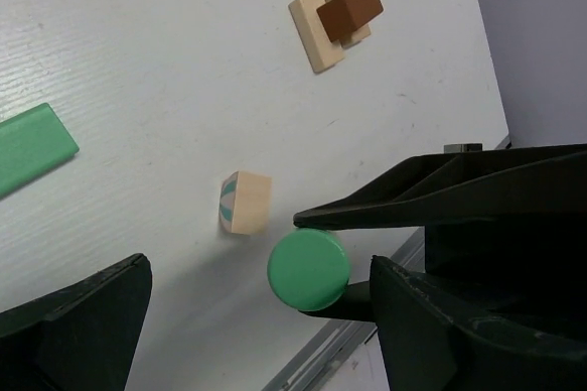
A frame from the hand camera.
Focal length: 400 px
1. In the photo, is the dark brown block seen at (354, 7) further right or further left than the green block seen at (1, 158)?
right
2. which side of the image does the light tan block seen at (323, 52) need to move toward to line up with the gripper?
left
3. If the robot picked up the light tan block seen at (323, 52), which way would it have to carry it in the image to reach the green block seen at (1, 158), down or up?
down
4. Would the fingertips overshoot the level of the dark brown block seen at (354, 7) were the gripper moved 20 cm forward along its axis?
no
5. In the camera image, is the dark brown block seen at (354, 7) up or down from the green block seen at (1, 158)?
up
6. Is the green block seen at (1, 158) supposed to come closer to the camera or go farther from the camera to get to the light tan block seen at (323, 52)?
farther
